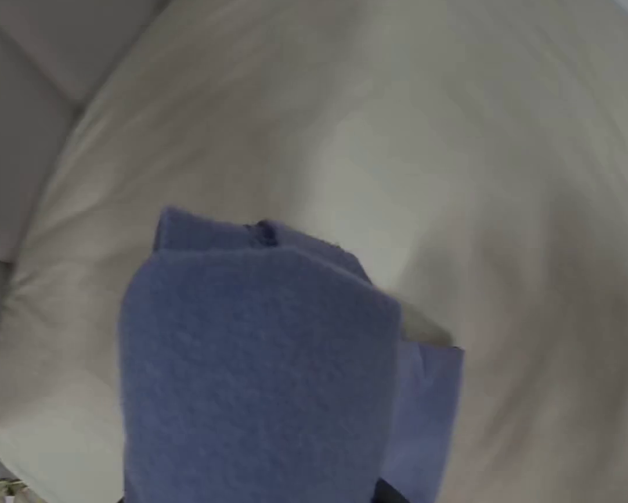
what is distance of the point at (494,244) to the camera Around 214 mm.
what depth is the point at (475,79) at Around 258 mm.
How far away does the point at (312,153) sit from the point where this was shot? Around 231 mm.
What's the range from the camera to the point at (271,144)? Around 233 mm.
the depth at the point at (473,270)? Around 209 mm.
